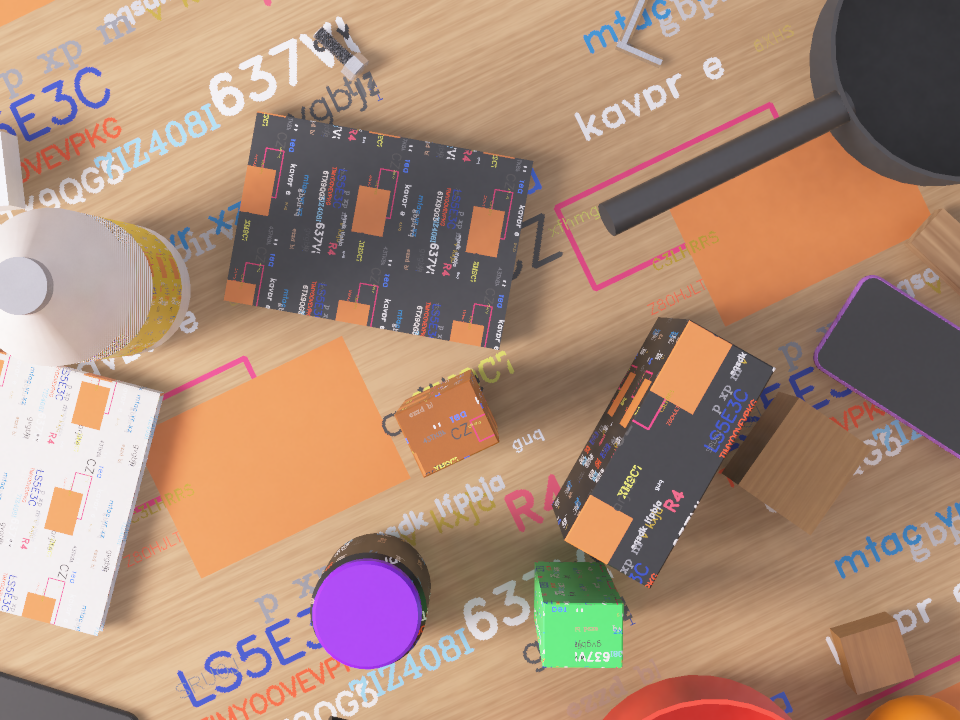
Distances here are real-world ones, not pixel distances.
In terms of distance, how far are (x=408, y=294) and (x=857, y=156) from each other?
1.018 feet

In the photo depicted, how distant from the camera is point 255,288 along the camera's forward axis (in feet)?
4.322

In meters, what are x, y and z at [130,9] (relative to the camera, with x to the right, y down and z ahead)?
(-0.233, -0.234, 1.335)

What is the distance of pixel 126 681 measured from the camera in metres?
1.348

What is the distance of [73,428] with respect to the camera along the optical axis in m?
1.323

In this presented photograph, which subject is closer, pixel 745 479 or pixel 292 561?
pixel 745 479

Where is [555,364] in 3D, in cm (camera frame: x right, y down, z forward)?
(5.1, 0.3, 134.2)

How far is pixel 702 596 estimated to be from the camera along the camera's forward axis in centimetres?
134.6

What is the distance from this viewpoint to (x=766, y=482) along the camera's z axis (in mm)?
1257

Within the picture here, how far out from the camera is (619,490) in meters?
1.141

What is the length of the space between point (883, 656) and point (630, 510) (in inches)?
10.50

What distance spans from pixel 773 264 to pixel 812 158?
0.075 metres

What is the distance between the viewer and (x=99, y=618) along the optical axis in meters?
1.327

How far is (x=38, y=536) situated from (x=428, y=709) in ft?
0.934

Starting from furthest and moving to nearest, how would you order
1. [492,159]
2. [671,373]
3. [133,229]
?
1. [492,159]
2. [133,229]
3. [671,373]

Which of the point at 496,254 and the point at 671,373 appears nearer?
the point at 671,373

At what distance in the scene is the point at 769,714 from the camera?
4.111ft

